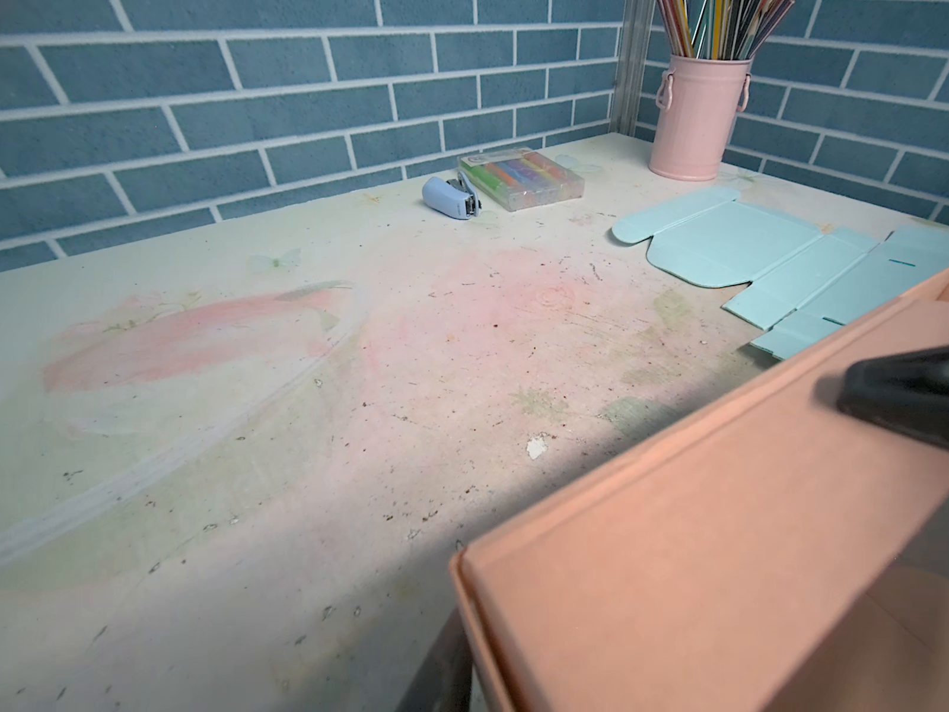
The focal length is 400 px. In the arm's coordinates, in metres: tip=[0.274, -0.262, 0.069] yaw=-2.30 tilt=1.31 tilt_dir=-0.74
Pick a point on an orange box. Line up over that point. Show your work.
Orange box: at (665, 587)
Spot straight below the gripper: (530, 621)
Gap right in the picture ≈ 0.018 m
Gap up in the picture ≈ -0.012 m, ignoring height (the point only appears above the landing spot because of the viewpoint)
Picture right, in the arm's axes = (cos(yaw), sin(yaw)) = (cos(-2.30), sin(-2.30)) = (-0.666, -0.746)
Picture up, in the arm's axes = (-sin(yaw), cos(yaw)) = (0.746, -0.666)
Move = gap right × picture right + gap up × picture up = 0.018 × (-0.666, -0.746) + (-0.012) × (0.746, -0.666) = (-0.021, -0.005) m
Target = tip + move = (0.274, -0.262) + (-0.021, -0.005) = (0.253, -0.267) m
Length of the move = √((-0.021)² + (-0.005)²) = 0.022 m
Lined up before the move (within 0.02 m)? 0.022 ≥ 0.02, so no
